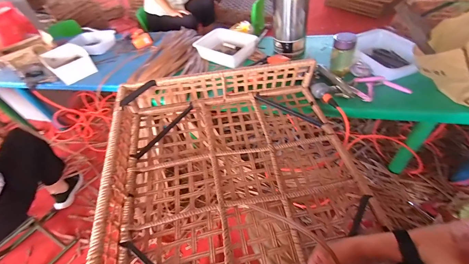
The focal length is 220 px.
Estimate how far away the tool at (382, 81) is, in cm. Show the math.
Edge pixels: (352, 80), (412, 93)
Physical span parallel to the image plane ≈ 22.9 cm
Span in pixels = √((412 − 352)² + (93 − 80)²) = 61 px
Distance from the camera = focal length × physical span ÷ span in pixels = 220 × 22.9 ÷ 61 = 82.6 cm
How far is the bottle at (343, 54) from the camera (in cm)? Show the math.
Edge pixels: (346, 32), (340, 76)
Physical span parallel to the image plane ≈ 17.6 cm
Span in pixels = √((346 − 340)² + (76 − 32)²) = 44 px
Distance from the camera = focal length × physical span ÷ span in pixels = 220 × 17.6 ÷ 44 = 88.0 cm
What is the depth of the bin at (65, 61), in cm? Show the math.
Edge pixels: (49, 70), (87, 52)
Physical span parallel to the image plane ≈ 23.1 cm
Span in pixels = √((87 − 49)² + (70 − 52)²) = 42 px
Distance from the camera = focal length × physical span ÷ span in pixels = 220 × 23.1 ÷ 42 = 121.0 cm
